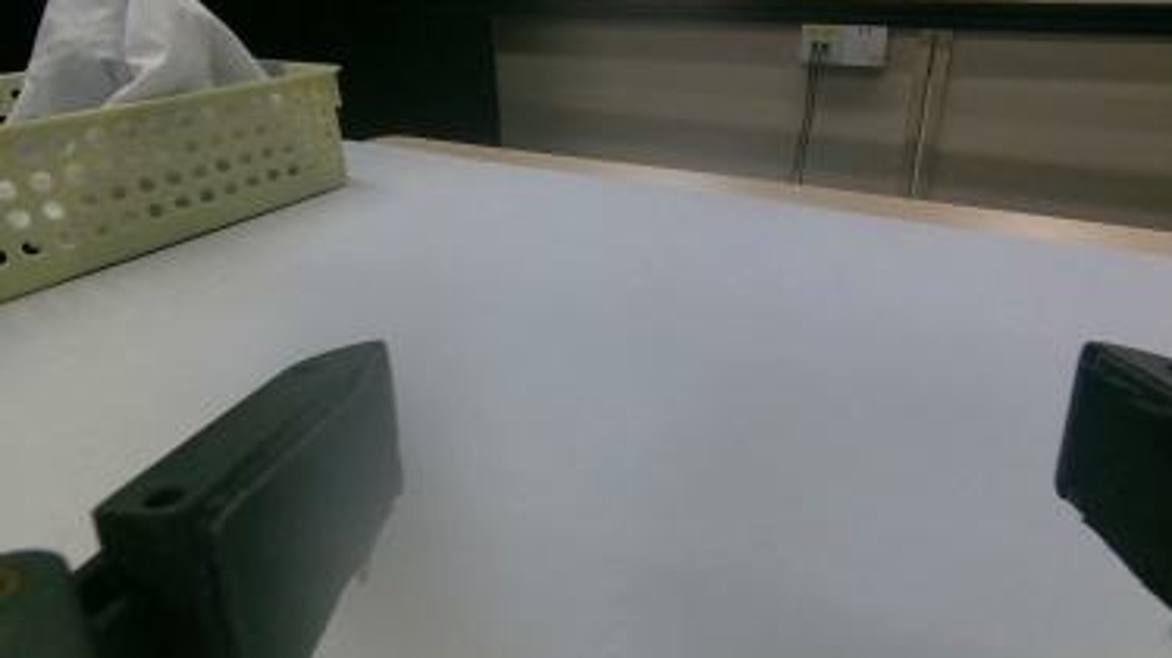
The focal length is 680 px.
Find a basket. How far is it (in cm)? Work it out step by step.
Location: (126, 177)
Endpoints: (150, 100), (180, 238)
Size in pixels = sqrt((180 - 150)**2 + (238 - 100)**2) = 141 px
Actual size ~ 7.9 cm
Distance from the camera = focal length * actual size / size in pixels = 680 * 7.9 / 141 = 38.1 cm
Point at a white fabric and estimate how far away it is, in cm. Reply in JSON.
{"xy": [136, 45], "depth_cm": 37.6}
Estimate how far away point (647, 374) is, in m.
0.278
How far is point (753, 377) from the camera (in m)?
0.275
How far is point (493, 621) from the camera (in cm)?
17.8
